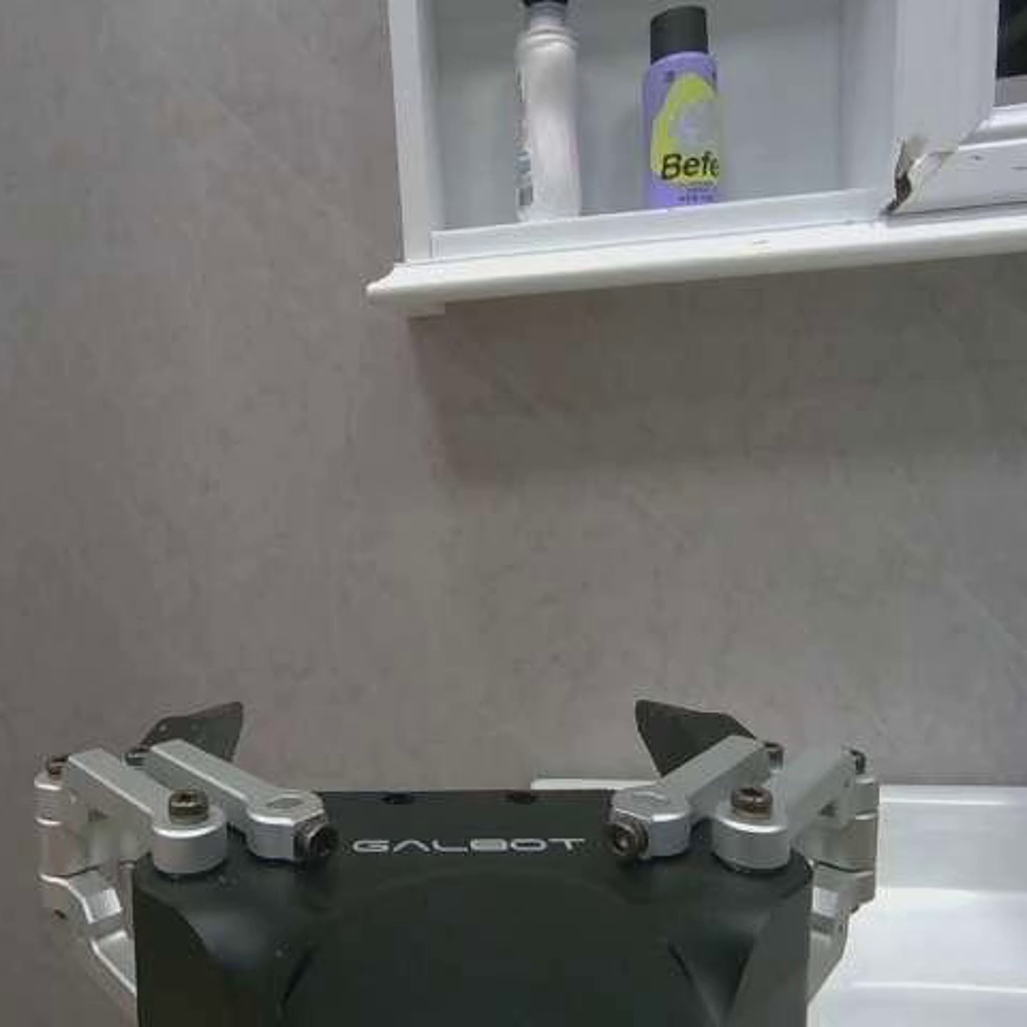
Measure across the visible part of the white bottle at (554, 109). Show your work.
Actual size ≈ 3.6 cm
Edges: (521, 110), (577, 109)
Size in pixels = sqrt((577 - 521)^2 + (110 - 109)^2) = 56 px
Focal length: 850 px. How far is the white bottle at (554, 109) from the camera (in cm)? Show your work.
Depth = focal length * actual size / size in pixels = 850 * 3.6 / 56 = 54.6 cm
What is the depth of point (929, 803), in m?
0.605
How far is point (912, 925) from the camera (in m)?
0.578
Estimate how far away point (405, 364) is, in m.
0.647
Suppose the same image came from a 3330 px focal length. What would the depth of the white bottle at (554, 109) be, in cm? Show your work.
Depth = focal length * actual size / size in pixels = 3330 * 3.6 / 56 = 214.1 cm
